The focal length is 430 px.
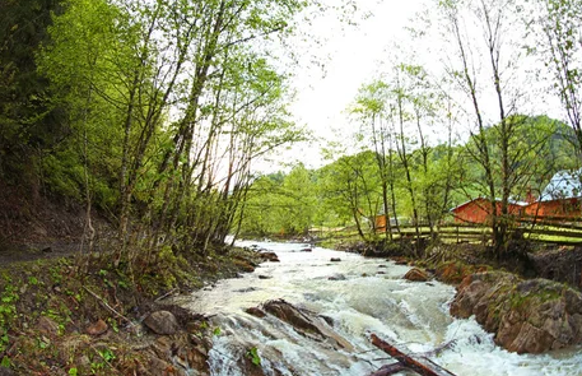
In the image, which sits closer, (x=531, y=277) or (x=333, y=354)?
(x=333, y=354)

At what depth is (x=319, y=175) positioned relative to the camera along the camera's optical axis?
27911 mm

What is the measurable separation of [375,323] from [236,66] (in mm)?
7693

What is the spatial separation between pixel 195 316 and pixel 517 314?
8.10 meters

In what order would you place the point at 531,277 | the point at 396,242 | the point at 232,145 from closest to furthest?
the point at 531,277, the point at 232,145, the point at 396,242

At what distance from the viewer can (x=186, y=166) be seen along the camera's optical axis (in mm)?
13999

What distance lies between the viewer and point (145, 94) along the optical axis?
9897 millimetres

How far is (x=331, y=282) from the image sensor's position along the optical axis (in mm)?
16232

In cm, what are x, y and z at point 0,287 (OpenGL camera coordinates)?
(-482, -165, -688)

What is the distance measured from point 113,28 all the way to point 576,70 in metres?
13.0

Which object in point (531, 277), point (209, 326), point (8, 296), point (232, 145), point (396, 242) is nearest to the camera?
point (8, 296)

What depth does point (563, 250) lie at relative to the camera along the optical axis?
15239 millimetres

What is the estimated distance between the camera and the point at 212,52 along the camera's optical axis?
9.72 metres

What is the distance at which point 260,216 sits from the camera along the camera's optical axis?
2321cm

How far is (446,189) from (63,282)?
1713 centimetres

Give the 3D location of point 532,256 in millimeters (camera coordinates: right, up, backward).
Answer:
(9011, -2582, -16090)

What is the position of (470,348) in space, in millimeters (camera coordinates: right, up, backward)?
(4449, -3990, -10557)

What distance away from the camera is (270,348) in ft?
28.3

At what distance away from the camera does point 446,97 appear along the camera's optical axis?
19.0 m

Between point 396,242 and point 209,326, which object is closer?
point 209,326

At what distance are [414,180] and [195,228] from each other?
1180cm

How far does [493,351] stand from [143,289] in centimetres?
878

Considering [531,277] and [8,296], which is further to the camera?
[531,277]
